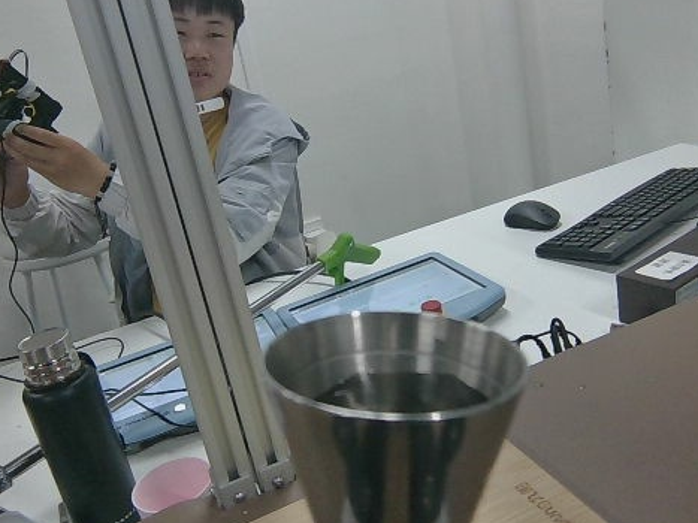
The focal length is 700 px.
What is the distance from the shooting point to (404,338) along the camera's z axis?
20.6 centimetres

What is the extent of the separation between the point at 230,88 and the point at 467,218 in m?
0.55

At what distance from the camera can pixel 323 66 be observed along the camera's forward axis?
2.53 metres

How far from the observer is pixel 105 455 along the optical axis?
0.68 metres

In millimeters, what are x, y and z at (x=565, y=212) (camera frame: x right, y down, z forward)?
(414, -93, 1334)

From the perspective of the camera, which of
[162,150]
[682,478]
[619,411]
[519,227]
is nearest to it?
[162,150]

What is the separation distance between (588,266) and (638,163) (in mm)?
563

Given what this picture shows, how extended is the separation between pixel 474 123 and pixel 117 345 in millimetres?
1987

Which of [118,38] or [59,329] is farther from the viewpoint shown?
[59,329]

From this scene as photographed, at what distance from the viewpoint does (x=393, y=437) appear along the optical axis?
14.3cm

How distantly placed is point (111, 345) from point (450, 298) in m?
0.56

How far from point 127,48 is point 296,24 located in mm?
2130

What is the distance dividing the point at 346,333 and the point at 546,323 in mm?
799

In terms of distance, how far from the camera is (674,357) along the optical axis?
2.142ft

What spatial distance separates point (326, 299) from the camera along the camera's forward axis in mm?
1097

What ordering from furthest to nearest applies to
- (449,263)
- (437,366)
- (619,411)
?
(449,263), (619,411), (437,366)

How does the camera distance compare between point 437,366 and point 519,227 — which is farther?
point 519,227

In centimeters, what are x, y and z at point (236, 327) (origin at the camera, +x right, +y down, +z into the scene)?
(-8.5, 5.0, 52.5)

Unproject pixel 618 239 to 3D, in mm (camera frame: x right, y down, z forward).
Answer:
(424, -35, 1105)

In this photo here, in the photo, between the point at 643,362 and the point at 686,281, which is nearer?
the point at 643,362

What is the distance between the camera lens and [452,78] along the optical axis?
2754 mm

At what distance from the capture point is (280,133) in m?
1.34

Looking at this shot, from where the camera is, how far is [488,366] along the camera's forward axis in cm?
18.8
